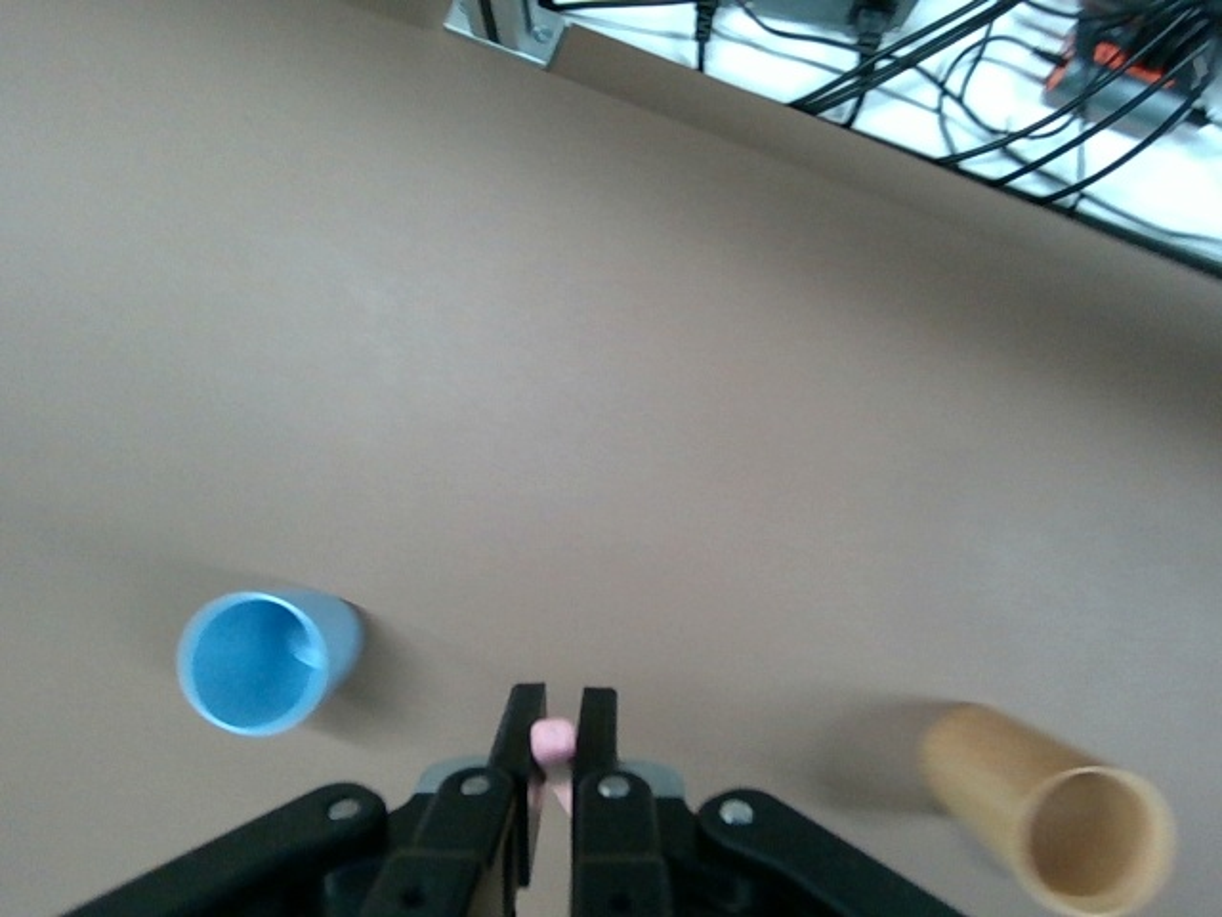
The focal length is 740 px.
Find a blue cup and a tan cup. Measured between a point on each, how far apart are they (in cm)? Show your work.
Blue cup: at (264, 658), depth ≈ 48.1 cm
Tan cup: at (1083, 831), depth ≈ 44.4 cm
Gap across the image ≈ 52.3 cm
Depth gap = 48.1 - 44.4 = 3.7 cm
Distance = sqrt(gap across the image^2 + depth gap^2) = sqrt(52.3^2 + 3.7^2) = 52.4 cm
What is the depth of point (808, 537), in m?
0.52
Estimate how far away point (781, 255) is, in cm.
53.5
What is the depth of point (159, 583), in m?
0.52
